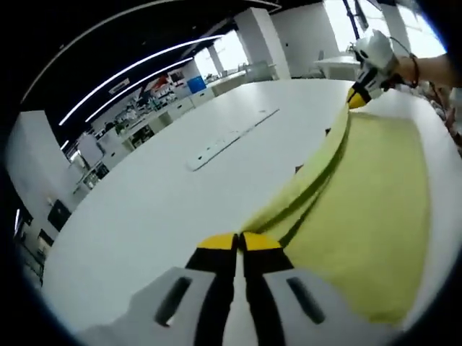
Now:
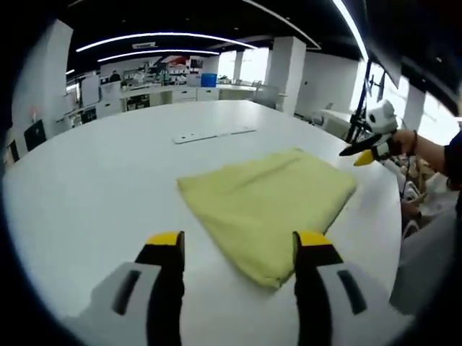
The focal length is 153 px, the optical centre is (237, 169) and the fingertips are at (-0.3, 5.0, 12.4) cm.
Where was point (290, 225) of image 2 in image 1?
[404, 227]
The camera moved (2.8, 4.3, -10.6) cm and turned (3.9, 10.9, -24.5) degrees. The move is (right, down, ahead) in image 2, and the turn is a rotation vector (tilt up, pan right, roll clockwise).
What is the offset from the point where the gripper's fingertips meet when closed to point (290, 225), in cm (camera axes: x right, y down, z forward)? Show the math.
In image 1: (404, 227)
Lens distortion: too large to triangulate
Depth ~ 19.9 cm
Right of the camera ~ 7.7 cm
Down from the camera ~ 8.1 cm
Offset = (right, down, depth) - fingertips = (7.7, 8.1, 19.9) - (-0.3, 5.0, 12.4) = (8.0, 3.1, 7.5) cm
Between the fingers? no
